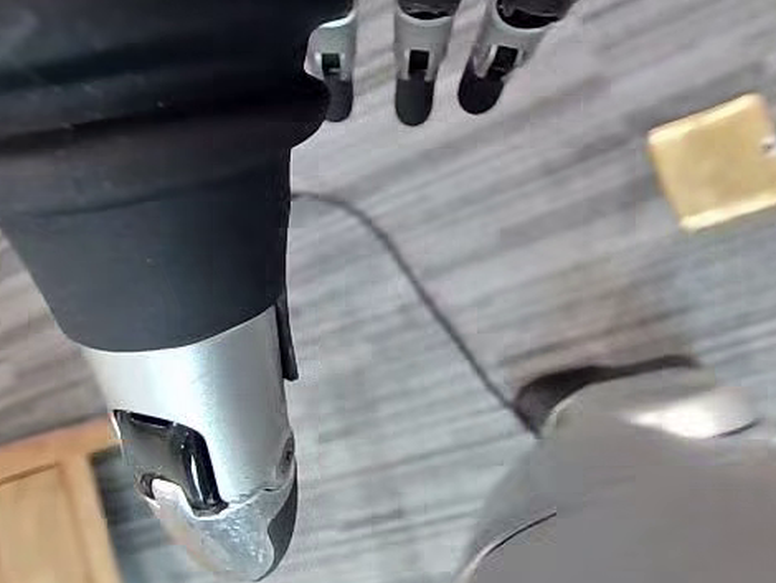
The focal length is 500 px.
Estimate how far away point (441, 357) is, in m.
0.595
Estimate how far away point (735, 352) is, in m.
0.493
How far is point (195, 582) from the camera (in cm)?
66.5
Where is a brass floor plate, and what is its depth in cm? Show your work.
Position in the image: (722, 161)
Edge pixels: (703, 111), (742, 214)
Apparent size = sqrt((742 - 703)**2 + (214 - 111)**2) = 110 px
Actual size ~ 11.5 cm
Depth = focal length * actual size / apparent size = 500 * 11.5 / 110 = 52.3 cm
